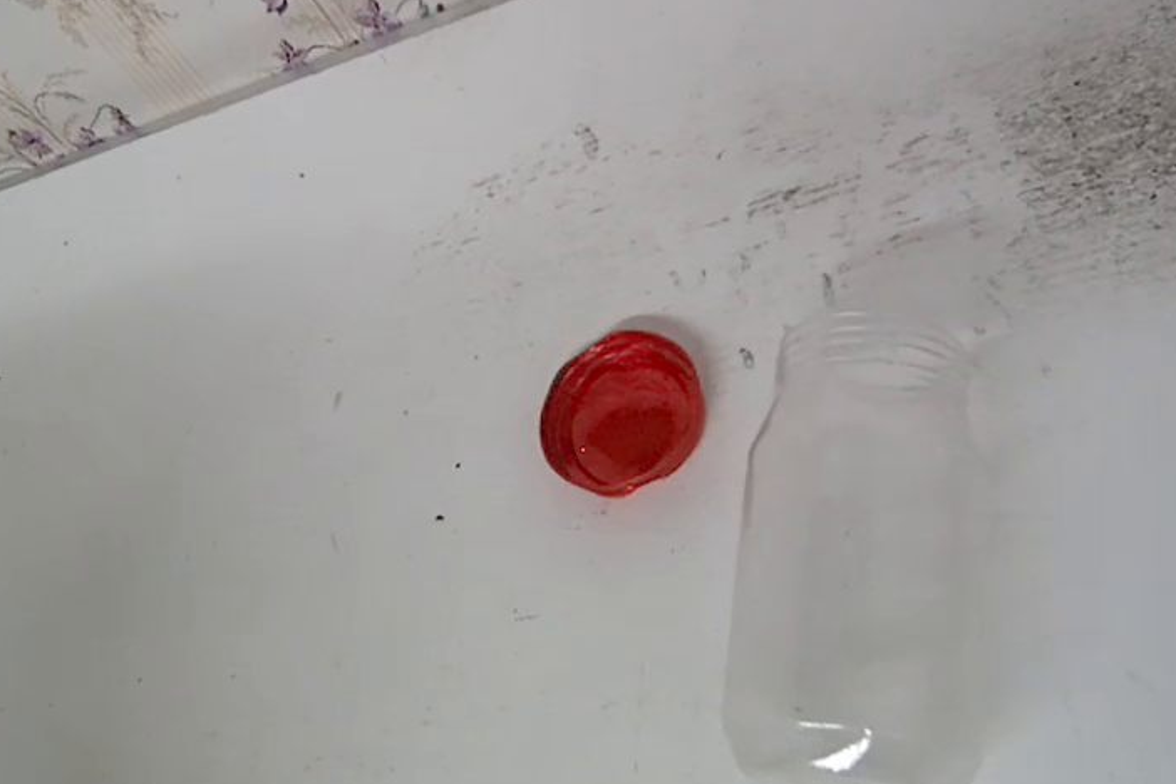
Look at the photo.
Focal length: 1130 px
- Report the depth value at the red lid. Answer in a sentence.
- It's 443 millimeters away.
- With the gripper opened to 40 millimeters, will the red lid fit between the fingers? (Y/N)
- N
